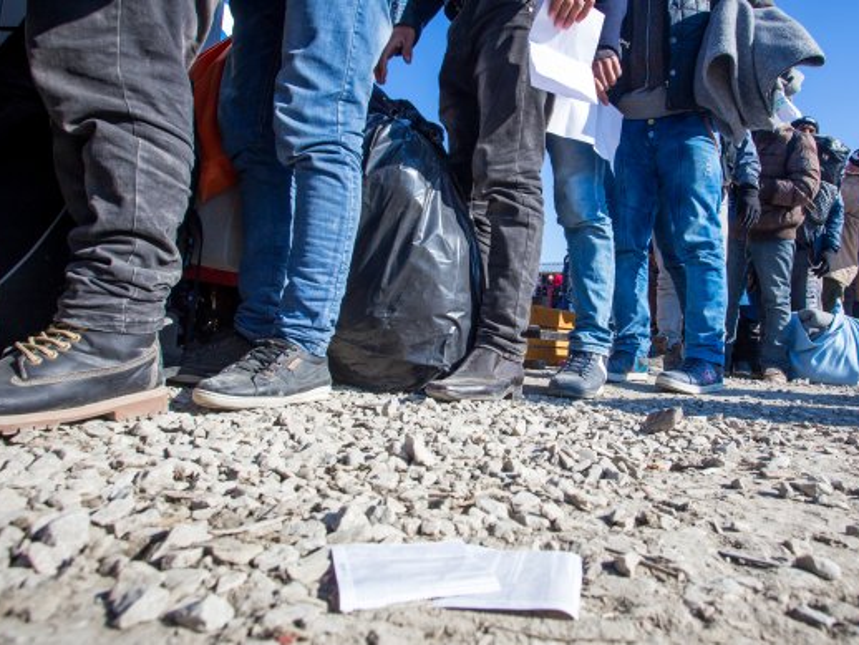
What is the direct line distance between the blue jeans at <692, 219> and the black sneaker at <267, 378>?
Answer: Measured in 3D, the distance from the blue jeans at <692, 219> to the black sneaker at <267, 378> is 1.41 metres.
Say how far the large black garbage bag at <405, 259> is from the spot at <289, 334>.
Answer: A straight line from the large black garbage bag at <405, 259> to the spot at <289, 334> would be 0.34 metres long.
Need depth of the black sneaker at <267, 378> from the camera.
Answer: The camera is separated from the black sneaker at <267, 378> by 1.41 metres.
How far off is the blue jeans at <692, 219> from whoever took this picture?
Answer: From the viewpoint of this photo, the blue jeans at <692, 219> is 2.24 metres away.
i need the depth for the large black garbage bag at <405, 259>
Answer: In this image, the depth of the large black garbage bag at <405, 259> is roughly 1.68 metres.
